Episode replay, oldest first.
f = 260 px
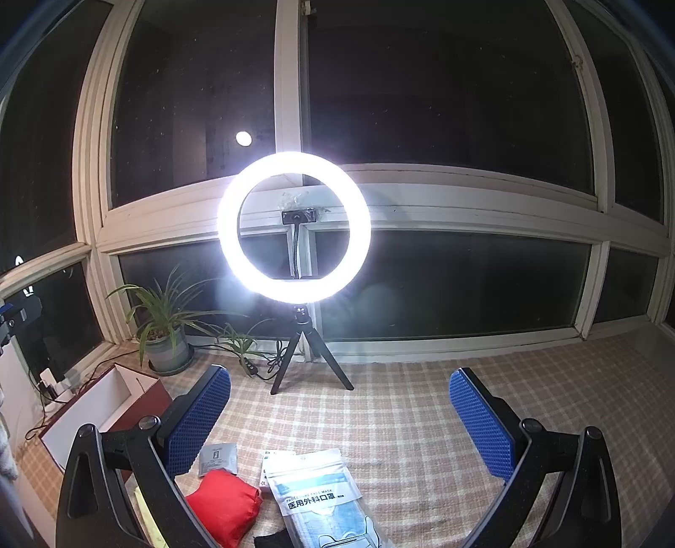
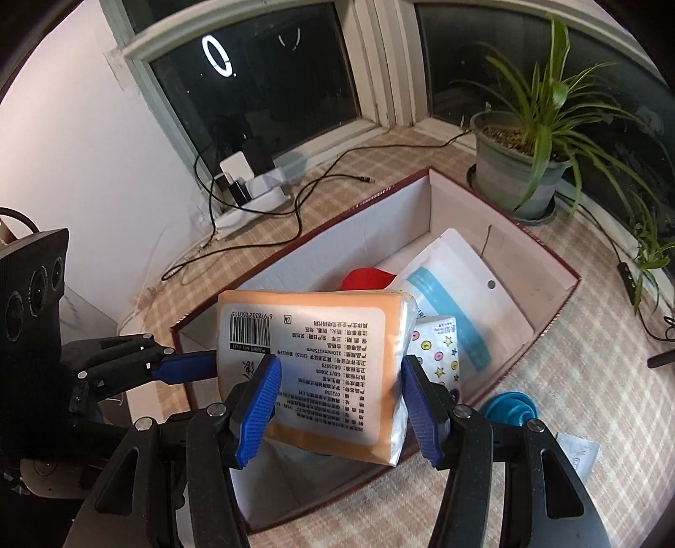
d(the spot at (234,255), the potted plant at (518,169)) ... 417 mm
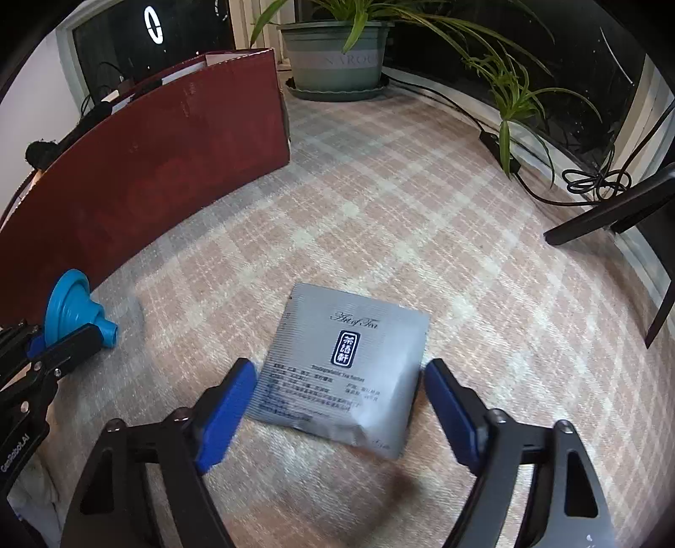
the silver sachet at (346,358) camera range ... 117 mm
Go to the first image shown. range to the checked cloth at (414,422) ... 439 mm
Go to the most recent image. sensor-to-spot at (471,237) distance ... 160 mm
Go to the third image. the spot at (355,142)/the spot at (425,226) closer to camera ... the spot at (425,226)
